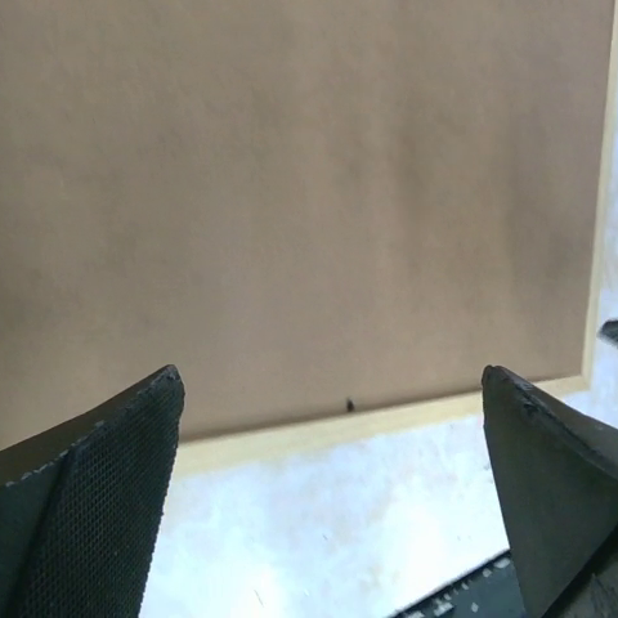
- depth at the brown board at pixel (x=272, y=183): 0.280 m
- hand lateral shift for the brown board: left: 0.031 m
